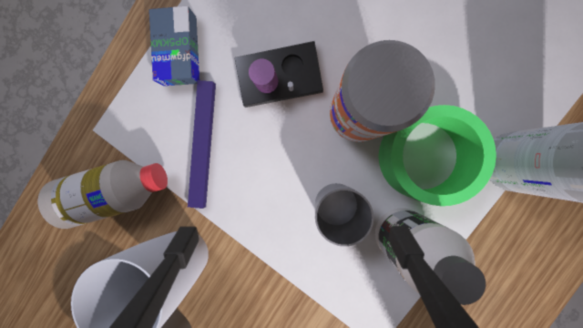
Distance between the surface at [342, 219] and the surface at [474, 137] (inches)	6.2
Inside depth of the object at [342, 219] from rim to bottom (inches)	2.6
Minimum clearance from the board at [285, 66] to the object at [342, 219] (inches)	4.2
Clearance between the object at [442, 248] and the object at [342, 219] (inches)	1.0
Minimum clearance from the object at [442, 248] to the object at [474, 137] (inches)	0.5
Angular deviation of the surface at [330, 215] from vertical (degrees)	90
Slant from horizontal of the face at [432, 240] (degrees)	55
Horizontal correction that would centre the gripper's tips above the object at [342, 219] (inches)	1.7
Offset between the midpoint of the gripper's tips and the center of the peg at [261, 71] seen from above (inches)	5.1
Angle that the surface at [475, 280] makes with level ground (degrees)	0
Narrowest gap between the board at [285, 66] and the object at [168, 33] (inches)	1.8
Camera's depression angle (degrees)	86
